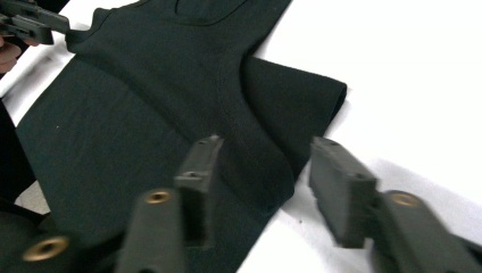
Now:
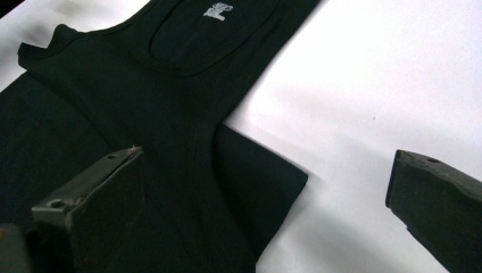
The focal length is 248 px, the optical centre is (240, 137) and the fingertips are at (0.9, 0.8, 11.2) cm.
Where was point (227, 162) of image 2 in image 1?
[257, 88]
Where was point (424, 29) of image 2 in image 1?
out of view
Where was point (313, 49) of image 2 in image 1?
out of view
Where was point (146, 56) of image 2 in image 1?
[173, 15]
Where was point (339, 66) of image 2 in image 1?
out of view
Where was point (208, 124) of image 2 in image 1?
[235, 55]
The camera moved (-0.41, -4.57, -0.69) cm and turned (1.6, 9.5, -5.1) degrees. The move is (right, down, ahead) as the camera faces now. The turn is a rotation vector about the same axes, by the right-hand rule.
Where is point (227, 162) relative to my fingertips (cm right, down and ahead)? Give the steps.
In image 1: (257, 88)
Lens distortion: small
Corrected for the turn = (257, 88) rotated by (-1.6, -9.5, 5.1) degrees = (220, 95)
Parallax in y = 95 - 162 = -67 px
Pixels from centre = 95 - 137 = -42 px
Depth = (focal length × move down - pixels from centre × move ahead) / parallax = (248 × (-4.57) - (-42) × (-0.69)) / (-67) = (-1133.36 - 28.98) / (-67) = -1162.34 / (-67) = 17.3 cm
Right of the camera = (x - centre x) × depth / focal length = (227 - 240) × 17.3 / 248 = -0.9 cm
Down from the camera = (y - centre y) × depth / focal length = (162 - 137) × 17.3 / 248 = 1.7 cm
Offset = (right, down, depth) - fingertips = (-0.9, 1.7, 17.3) - (0.9, 0.8, 11.2) = (-1.8, 0.9, 6.1) cm
Would the fingertips close on that exact spot? no
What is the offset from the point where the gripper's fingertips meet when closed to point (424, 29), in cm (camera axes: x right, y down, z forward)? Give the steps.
In image 1: out of view, so can't triangulate
Depth ≈ 18.6 cm
Right of the camera ≈ 14.0 cm
Down from the camera ≈ -8.3 cm
Offset = (right, down, depth) - fingertips = (14.0, -8.3, 18.6) - (0.9, 0.8, 11.2) = (13.1, -9.1, 7.4) cm
Would the fingertips close on that exact spot? no
